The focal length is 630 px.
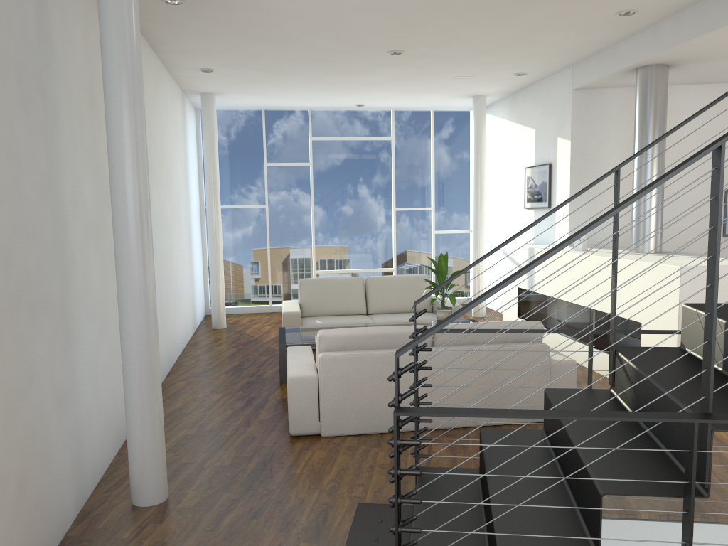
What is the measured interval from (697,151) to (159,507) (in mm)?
5044

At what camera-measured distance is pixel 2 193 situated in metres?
1.94

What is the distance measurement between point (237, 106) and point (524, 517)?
6.34 meters

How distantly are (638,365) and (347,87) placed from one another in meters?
4.79

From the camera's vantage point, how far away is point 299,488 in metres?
2.75

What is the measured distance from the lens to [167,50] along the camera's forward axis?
184 inches

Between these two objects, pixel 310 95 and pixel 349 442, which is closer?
pixel 349 442

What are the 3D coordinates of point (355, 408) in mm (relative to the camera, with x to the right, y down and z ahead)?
(-47, 633, 3356)

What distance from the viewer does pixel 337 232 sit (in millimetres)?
7739

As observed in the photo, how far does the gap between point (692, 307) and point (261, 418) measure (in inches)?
94.0

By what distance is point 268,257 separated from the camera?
25.0ft

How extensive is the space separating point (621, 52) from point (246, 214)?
4475mm

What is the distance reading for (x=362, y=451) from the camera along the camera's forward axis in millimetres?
3147

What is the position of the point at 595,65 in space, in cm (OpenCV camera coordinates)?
(185, -179, 503)

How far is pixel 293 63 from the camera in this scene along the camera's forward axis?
16.9ft

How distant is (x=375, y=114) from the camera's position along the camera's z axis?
764 centimetres

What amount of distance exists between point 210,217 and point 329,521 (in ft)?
15.0

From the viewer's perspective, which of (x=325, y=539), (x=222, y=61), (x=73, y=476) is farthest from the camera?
(x=222, y=61)

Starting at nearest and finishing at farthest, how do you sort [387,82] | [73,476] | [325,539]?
[325,539] < [73,476] < [387,82]

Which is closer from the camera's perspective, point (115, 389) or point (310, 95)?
point (115, 389)

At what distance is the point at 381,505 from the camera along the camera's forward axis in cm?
257

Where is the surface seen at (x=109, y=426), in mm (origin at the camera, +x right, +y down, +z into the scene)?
(-1237, 667, 3060)

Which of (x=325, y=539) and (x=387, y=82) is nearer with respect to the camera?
(x=325, y=539)
